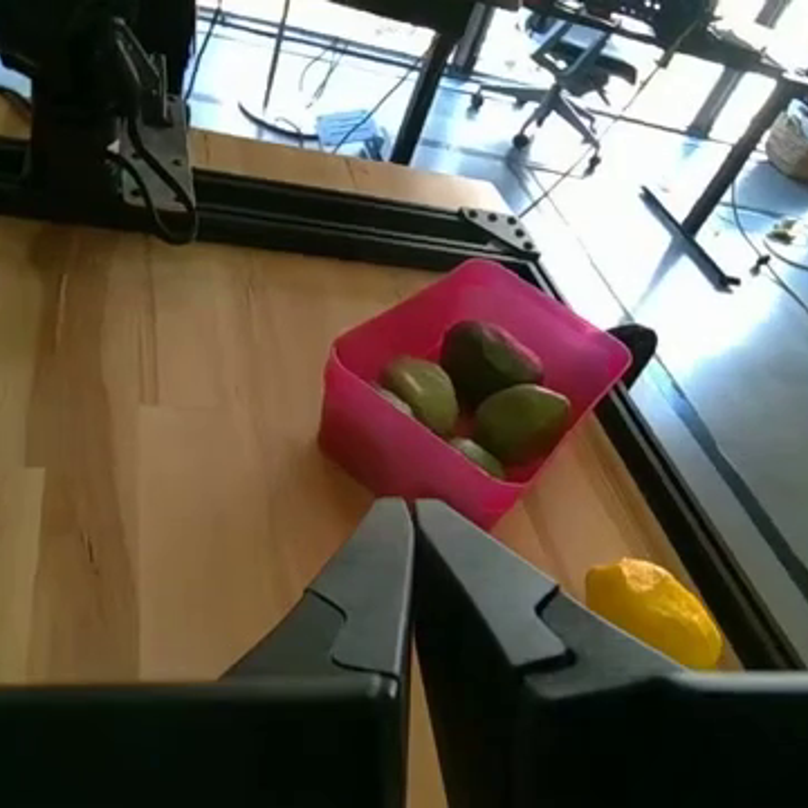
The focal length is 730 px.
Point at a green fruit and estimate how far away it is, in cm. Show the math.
Location: (526, 423)
Edges: (490, 451), (551, 391)
Size in pixels = √((551 - 490)² + (451 - 391)²) = 86 px
Physical size ≈ 4.9 cm
Distance = focal length · physical size / size in pixels = 730 · 4.9 / 86 = 41.6 cm
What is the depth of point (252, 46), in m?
3.246
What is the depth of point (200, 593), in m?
0.333
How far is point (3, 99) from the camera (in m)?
0.590
